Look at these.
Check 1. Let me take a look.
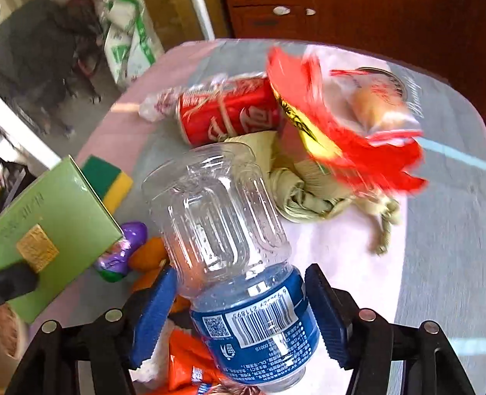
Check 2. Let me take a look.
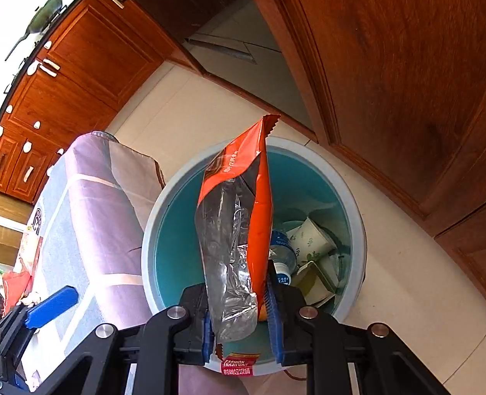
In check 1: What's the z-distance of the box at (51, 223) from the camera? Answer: 0.102 metres.
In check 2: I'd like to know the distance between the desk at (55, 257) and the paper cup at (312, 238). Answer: 0.417 metres.
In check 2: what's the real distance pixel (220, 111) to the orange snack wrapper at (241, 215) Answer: 0.906 metres.
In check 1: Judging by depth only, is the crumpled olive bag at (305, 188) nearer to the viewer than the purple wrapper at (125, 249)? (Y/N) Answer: Y.
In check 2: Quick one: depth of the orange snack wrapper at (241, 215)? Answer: 0.085 metres.
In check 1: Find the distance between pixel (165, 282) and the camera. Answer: 0.097 metres.
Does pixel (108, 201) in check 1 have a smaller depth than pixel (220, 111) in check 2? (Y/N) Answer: Y.
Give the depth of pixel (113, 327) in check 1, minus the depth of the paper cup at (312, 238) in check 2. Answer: -0.298 metres.
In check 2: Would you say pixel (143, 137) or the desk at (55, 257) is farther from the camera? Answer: Pixel (143, 137).
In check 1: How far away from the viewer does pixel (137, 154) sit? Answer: 0.262 metres.
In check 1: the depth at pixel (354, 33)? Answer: 0.896 metres.
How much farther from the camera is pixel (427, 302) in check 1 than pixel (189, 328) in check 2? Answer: 0.066 metres.
